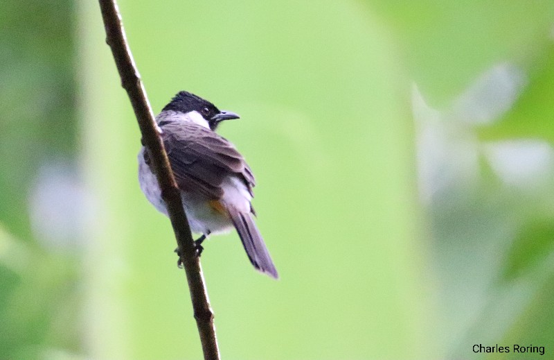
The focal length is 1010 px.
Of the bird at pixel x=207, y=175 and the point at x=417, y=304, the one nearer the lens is the point at x=417, y=304.
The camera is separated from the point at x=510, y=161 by 22.8 inches.
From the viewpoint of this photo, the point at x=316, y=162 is 23.6 inches away.
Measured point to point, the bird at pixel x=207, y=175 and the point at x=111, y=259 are 3.5 inches apart.
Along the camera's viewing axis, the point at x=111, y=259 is 23.6 inches out.
